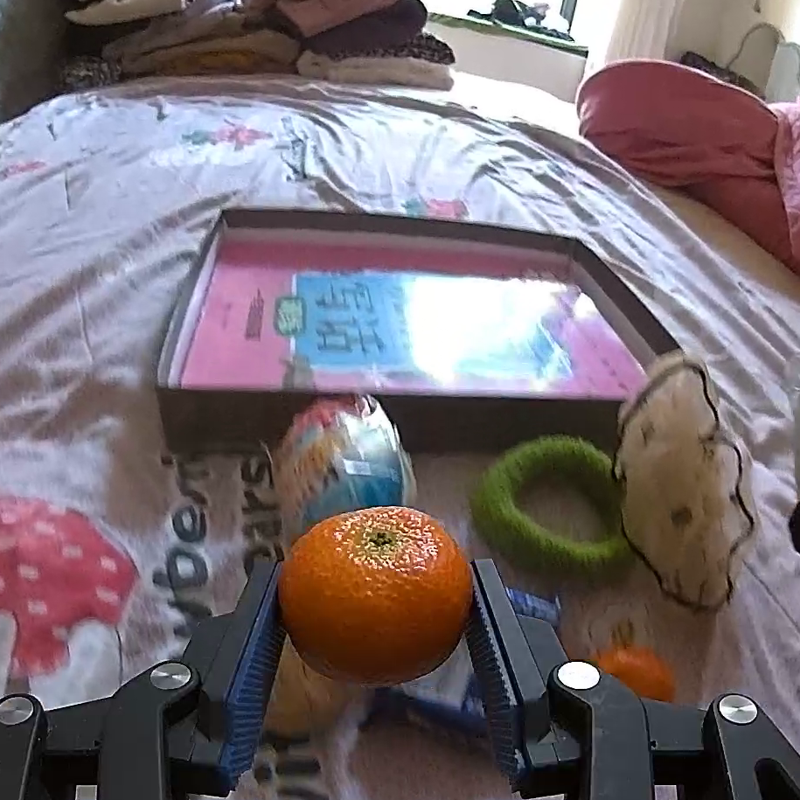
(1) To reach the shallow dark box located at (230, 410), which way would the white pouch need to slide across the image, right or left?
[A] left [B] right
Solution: A
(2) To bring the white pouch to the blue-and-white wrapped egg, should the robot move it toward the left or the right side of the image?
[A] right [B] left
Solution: B
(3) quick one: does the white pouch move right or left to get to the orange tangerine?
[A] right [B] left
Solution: B
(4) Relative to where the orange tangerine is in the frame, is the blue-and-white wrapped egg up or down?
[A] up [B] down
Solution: A
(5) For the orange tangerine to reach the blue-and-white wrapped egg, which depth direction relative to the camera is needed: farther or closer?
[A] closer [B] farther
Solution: B
